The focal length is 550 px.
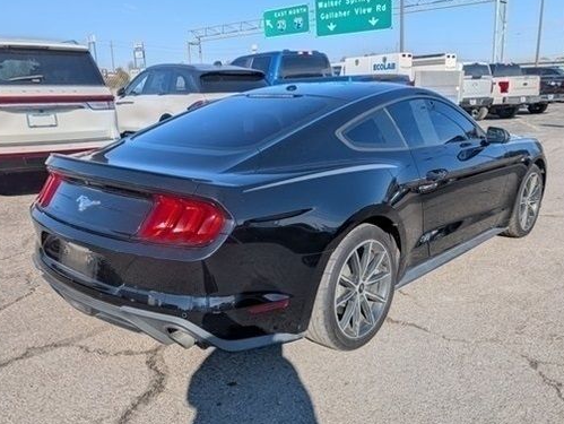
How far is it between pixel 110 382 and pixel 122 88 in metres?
8.80

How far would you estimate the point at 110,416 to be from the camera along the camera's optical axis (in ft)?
8.50

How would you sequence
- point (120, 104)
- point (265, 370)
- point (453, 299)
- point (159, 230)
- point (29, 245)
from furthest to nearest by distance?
1. point (120, 104)
2. point (29, 245)
3. point (453, 299)
4. point (265, 370)
5. point (159, 230)

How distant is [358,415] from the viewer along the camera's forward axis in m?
2.60

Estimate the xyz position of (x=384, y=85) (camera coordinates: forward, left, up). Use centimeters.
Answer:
(411, -77, 95)

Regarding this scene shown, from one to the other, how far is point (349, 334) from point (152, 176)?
143 centimetres

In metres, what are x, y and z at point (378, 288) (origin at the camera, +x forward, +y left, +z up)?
(3.34, -0.59, -0.47)

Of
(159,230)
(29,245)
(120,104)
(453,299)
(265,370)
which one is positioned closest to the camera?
(159,230)

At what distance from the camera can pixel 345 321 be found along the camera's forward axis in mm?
3126

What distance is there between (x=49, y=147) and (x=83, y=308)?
4383 millimetres

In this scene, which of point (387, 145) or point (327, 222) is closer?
point (327, 222)

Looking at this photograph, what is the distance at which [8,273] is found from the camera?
4.41m

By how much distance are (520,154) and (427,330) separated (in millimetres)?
2351

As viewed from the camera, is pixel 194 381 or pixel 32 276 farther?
pixel 32 276

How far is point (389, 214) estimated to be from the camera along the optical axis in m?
3.28

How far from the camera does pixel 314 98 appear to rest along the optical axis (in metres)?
3.75

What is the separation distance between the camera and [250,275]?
2612mm

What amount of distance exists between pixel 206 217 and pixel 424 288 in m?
2.21

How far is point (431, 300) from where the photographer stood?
3905 millimetres

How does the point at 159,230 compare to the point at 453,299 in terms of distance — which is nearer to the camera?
the point at 159,230

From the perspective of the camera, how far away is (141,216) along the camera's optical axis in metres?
2.62

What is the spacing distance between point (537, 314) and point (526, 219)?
1837 mm

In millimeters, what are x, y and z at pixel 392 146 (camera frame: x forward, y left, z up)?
(3566, -722, 426)
